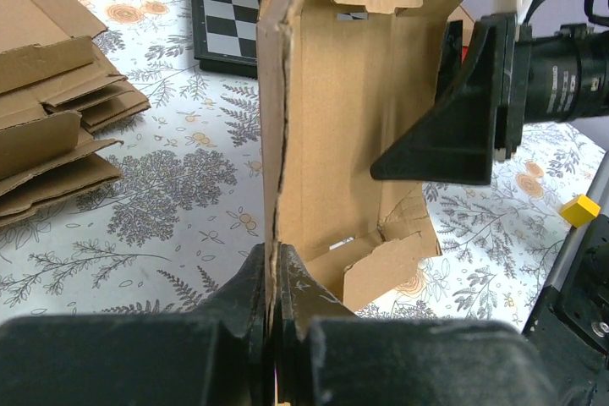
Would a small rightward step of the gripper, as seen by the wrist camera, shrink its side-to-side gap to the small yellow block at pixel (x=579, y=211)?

yes

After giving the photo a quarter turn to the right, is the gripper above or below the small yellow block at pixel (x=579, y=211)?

above

